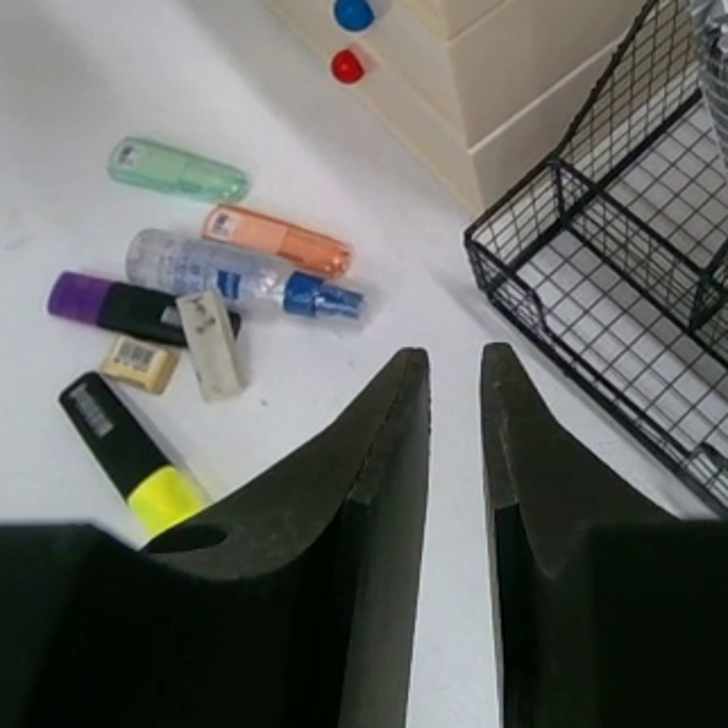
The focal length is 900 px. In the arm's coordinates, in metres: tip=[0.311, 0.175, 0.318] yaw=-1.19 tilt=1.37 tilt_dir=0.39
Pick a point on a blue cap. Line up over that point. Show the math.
Blue cap: pixel (309, 298)
Going straight down, the gripper lands at: (523, 598)
Error right in the image ≈ -0.105 m
Error up in the image ≈ 0.142 m
Image right, in the arm's axes = (cos(yaw), sin(yaw)) = (cos(-1.19), sin(-1.19)) = (0.372, -0.928)
Image up, in the arm's axes = (-sin(yaw), cos(yaw)) = (0.928, 0.372)
Move = error right * image right + error up * image up = -0.105 * (0.372, -0.928) + 0.142 * (0.928, 0.372) = (0.093, 0.150) m
Target = tip + move = (0.311, 0.175) + (0.093, 0.150) = (0.404, 0.325) m
Length of the move = sqrt(0.093^2 + 0.150^2) = 0.176 m
Lined up already (within 0.02 m)? 0.176 >= 0.02, so no
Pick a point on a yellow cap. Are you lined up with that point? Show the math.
Yellow cap: pixel (162, 502)
Going straight down, the gripper lands at: (523, 598)
Error right in the image ≈ -0.171 m
Error up in the image ≈ 0.044 m
Image right, in the arm's axes = (cos(yaw), sin(yaw)) = (cos(-1.19), sin(-1.19)) = (0.372, -0.928)
Image up, in the arm's axes = (-sin(yaw), cos(yaw)) = (0.928, 0.372)
Move = error right * image right + error up * image up = -0.171 * (0.372, -0.928) + 0.044 * (0.928, 0.372) = (-0.023, 0.175) m
Target = tip + move = (0.311, 0.175) + (-0.023, 0.175) = (0.288, 0.350) m
Length of the move = sqrt((-0.023)^2 + 0.175^2) = 0.177 m
Lined up (within 0.02 m)? 0.177 >= 0.02, so no
